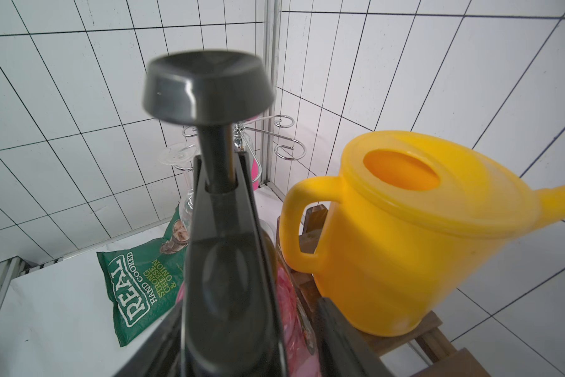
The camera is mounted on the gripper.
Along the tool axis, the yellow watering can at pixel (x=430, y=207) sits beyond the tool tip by 2.4 centimetres.
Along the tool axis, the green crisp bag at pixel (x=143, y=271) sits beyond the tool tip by 26.0 centimetres.
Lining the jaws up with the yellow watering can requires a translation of 8.3 centimetres right and 3.5 centimetres up.
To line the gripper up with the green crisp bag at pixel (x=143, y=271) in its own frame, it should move 23.8 centimetres left and 25.6 centimetres down.
